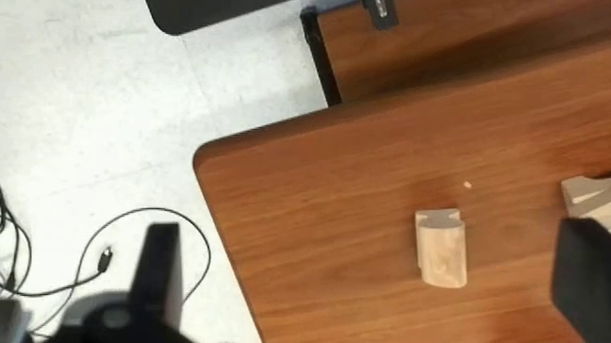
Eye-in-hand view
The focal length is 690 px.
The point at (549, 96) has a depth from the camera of 49.6 cm.
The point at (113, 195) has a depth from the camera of 149.2 cm.
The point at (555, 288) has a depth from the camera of 16.8 cm.
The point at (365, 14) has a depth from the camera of 121.5 cm.
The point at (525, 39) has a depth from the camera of 121.9 cm.
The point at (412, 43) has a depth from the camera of 123.3 cm.
